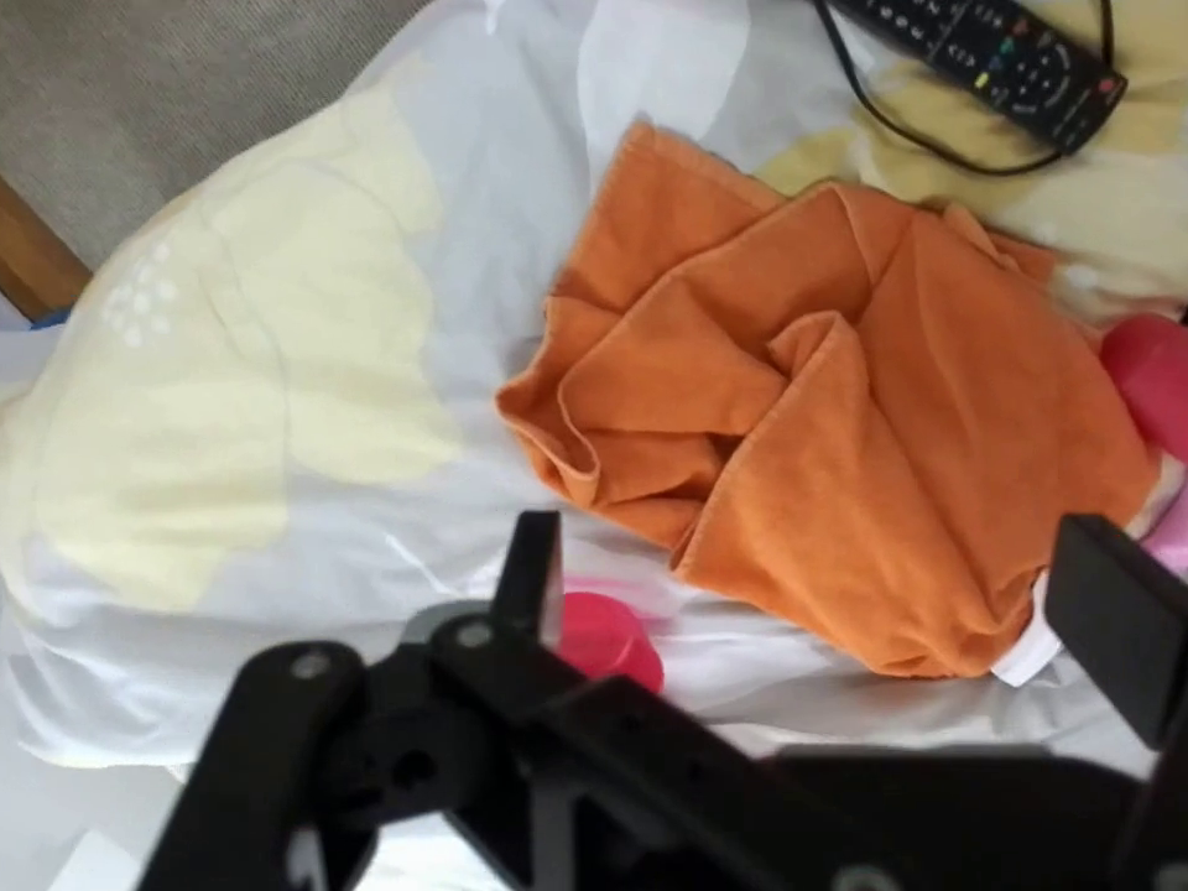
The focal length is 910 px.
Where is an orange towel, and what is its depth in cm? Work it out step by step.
Location: (861, 408)
Endpoints: (745, 602), (941, 206)
Size in pixels = √((941 - 745)² + (602 - 206)²) = 442 px
Physical size ≈ 28.3 cm
Depth = focal length × physical size / size in pixels = 910 × 28.3 / 442 = 58.3 cm
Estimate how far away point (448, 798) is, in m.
0.115
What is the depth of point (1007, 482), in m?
0.539
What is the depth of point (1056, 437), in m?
0.549
